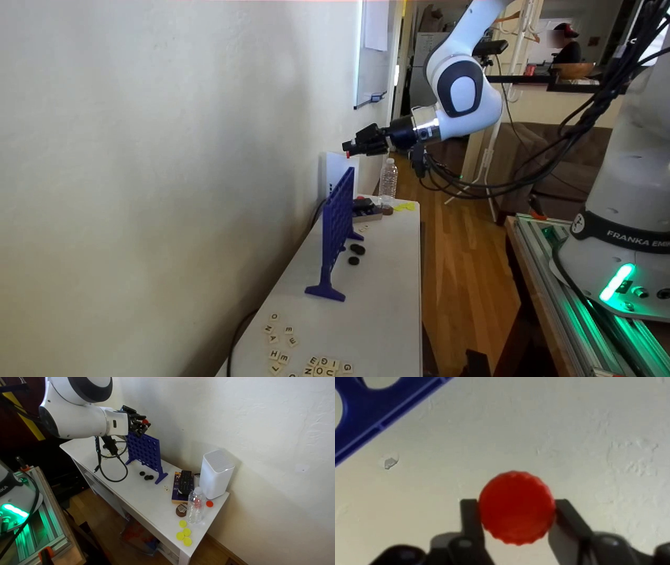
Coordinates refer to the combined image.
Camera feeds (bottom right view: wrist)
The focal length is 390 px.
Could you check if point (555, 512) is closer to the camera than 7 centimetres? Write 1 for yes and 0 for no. 0
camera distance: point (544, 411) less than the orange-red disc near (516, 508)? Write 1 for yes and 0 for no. 0
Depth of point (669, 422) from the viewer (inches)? 14.1
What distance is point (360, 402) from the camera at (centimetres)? 16.0
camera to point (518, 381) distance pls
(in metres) 0.358
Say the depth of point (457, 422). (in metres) 0.355
